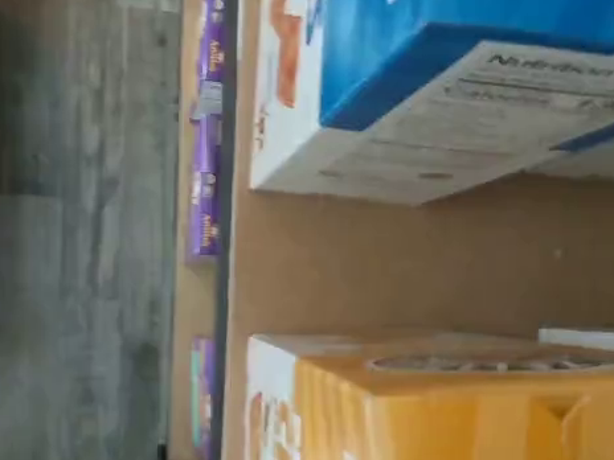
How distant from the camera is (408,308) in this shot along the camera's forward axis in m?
0.341

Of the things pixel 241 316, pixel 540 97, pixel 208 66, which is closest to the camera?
pixel 540 97

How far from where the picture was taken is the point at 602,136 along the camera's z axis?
19.5 centimetres

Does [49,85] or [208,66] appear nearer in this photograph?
[208,66]

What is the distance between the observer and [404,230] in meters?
0.343

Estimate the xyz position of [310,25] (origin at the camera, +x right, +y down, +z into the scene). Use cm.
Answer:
(0.1, -5.6, 22.2)

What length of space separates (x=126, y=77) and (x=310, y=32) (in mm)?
869

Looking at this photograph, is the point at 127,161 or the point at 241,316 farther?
the point at 127,161

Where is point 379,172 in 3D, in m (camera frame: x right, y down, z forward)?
(0.024, -0.019, 0.261)

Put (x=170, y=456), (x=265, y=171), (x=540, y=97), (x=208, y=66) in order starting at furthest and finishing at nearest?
(x=170, y=456) > (x=208, y=66) > (x=265, y=171) > (x=540, y=97)

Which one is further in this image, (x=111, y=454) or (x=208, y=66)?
(x=111, y=454)

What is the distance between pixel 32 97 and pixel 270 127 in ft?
2.692

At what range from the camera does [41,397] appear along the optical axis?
0.993 meters

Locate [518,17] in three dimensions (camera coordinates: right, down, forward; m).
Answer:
(0.033, -0.033, 0.125)

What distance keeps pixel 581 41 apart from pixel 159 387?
95.3 centimetres

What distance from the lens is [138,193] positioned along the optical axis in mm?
1038

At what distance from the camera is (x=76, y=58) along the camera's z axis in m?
1.036

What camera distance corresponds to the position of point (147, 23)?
105.8 cm

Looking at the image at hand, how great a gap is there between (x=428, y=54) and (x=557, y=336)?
22.5 cm

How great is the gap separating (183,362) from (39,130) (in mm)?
344

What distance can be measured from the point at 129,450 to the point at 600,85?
953mm

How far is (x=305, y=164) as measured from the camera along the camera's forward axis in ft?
0.842

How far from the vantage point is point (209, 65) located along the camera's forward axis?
796mm
